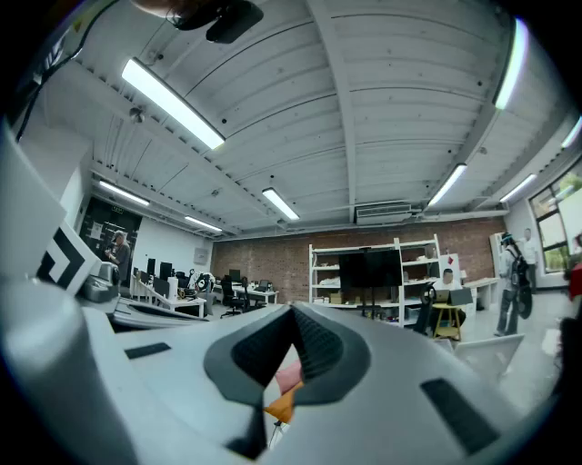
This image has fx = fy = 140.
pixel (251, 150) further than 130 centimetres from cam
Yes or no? Yes.
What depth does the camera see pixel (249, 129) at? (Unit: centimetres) ~138.5 centimetres.
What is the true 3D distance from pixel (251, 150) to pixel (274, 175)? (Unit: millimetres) ~632 millimetres.
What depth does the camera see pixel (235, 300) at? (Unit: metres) ~3.298 metres.
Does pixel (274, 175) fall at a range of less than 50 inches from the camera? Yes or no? No.
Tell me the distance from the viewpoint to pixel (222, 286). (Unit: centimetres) ~322.1 centimetres.
